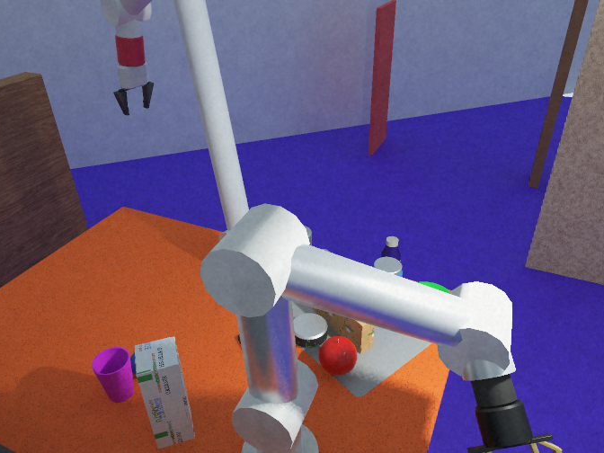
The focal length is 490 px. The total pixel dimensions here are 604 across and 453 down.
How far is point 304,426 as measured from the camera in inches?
35.46

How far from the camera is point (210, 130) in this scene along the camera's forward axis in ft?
3.754

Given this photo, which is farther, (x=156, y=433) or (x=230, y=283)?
(x=156, y=433)

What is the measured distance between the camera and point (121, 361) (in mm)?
1009

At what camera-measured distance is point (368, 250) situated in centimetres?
266.5

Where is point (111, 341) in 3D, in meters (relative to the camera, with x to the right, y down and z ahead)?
(-0.438, 0.264, 1.141)

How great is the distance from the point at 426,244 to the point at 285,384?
2104 millimetres

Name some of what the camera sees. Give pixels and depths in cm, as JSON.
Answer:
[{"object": "box", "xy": [164, 391], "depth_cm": 83.7}, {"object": "cup", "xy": [118, 380], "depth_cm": 95.7}, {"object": "can", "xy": [310, 330], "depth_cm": 110.6}]

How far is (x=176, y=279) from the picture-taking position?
1.328 m

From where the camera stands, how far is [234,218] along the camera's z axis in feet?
4.074

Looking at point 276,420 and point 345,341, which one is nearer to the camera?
point 276,420

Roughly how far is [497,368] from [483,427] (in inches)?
3.58

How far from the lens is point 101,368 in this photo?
988 millimetres

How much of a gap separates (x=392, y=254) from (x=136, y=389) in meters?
0.653

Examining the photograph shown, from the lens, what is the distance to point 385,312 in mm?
670

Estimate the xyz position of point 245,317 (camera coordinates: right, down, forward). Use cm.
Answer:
(-7.4, 12.1, 65.2)

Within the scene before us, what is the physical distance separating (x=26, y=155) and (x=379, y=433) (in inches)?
85.22

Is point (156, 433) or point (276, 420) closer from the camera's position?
point (276, 420)
